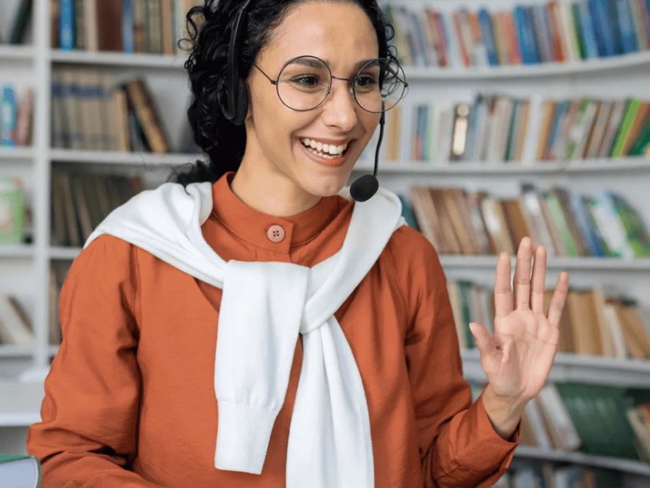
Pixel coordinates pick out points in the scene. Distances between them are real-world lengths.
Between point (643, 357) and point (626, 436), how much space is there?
29 cm

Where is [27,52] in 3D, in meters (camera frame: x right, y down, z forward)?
(-1.07, -0.69, 3.59)

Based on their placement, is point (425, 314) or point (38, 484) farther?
point (425, 314)

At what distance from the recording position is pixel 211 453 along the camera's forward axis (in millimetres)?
1261

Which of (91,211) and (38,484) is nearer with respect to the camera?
(38,484)

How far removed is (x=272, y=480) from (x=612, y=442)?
240 centimetres

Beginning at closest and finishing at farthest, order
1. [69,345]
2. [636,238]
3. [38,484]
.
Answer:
[38,484], [69,345], [636,238]

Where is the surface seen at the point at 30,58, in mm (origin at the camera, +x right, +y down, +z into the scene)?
(-1099, -694, 3729)

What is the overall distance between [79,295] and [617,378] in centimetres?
278

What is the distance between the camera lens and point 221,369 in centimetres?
124

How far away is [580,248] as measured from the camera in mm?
3553

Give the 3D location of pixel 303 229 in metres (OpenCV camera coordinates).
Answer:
(-0.03, -0.02, 1.42)

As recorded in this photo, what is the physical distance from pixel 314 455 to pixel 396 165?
8.31 ft

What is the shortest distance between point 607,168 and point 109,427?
2690 millimetres

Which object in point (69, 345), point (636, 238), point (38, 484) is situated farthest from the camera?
point (636, 238)

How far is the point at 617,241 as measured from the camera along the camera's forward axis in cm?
350

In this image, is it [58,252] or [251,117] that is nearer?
[251,117]

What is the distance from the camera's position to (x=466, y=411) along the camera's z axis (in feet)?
4.52

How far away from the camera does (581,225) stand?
11.7 feet

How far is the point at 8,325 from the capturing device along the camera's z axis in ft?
12.1

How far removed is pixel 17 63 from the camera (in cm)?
383

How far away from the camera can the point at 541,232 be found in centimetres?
360

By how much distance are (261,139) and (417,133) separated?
2.46m
